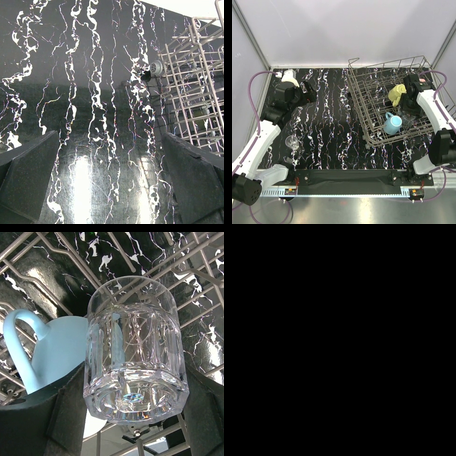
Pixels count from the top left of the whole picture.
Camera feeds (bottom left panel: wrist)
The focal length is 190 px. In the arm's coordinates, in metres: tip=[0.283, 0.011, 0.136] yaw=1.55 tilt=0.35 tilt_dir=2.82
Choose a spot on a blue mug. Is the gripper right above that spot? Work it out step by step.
Blue mug: at (53, 349)
Going straight down, the gripper lands at: (135, 366)
Offset right in the image ≈ -0.070 m
Offset up in the image ≈ 0.001 m
Image right, in the arm's axes = (cos(yaw), sin(yaw)) = (cos(1.55), sin(1.55)) = (0.021, 1.000)
Image up, in the arm's axes = (-sin(yaw), cos(yaw)) = (-1.000, 0.021)
Move = offset right × image right + offset up × image up = -0.070 × (0.021, 1.000) + 0.001 × (-1.000, 0.021) = (-0.002, -0.070) m
Target = tip + move = (0.283, 0.011) + (-0.002, -0.070) = (0.281, -0.059) m
Length of the move = √((-0.002)² + (-0.070)²) = 0.070 m
Lined up (within 0.02 m)? 0.070 ≥ 0.02, so no
